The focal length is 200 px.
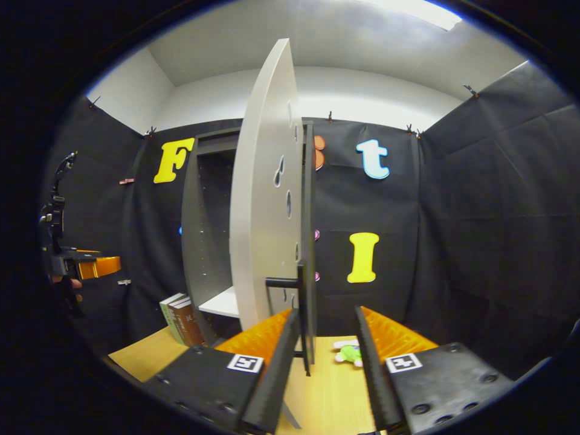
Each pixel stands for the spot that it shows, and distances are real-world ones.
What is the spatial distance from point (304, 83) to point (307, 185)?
1.109m

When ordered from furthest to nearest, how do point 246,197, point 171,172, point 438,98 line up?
point 438,98, point 171,172, point 246,197

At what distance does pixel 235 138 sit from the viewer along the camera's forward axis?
536mm

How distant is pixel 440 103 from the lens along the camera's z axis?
975 millimetres

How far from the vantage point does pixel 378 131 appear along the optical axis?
1.001 metres

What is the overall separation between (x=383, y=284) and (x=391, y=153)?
877 mm

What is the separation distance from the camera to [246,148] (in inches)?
5.28

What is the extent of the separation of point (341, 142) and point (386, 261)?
0.811 meters

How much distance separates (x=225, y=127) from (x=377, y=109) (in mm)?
981

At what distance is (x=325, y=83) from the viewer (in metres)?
1.036

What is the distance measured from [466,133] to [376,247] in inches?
32.74

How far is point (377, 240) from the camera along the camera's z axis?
0.949 metres

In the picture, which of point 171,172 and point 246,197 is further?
point 171,172

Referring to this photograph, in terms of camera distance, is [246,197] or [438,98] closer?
[246,197]

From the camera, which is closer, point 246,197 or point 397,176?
point 246,197

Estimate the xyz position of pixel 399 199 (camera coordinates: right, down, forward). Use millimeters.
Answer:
(607, -123, 959)

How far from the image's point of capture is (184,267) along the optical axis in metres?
0.492

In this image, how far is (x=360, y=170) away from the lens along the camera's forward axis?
97.6cm

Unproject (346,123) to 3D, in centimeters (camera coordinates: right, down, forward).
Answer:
(31.6, -65.4, 101.4)

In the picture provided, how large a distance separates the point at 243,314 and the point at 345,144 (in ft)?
3.564

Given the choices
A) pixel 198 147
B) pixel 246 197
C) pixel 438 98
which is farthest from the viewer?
pixel 438 98

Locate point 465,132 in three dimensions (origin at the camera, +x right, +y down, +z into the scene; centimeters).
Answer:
(77.2, -47.0, 52.5)

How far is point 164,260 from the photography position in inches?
31.60
